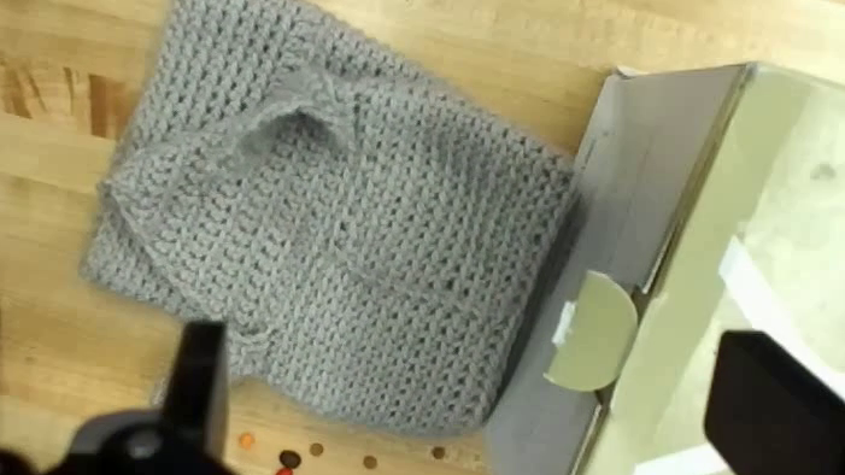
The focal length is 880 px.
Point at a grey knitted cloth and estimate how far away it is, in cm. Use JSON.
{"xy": [321, 212], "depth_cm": 36.6}
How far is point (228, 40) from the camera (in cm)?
36.1
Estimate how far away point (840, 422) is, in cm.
12.5
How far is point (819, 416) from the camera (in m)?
0.128
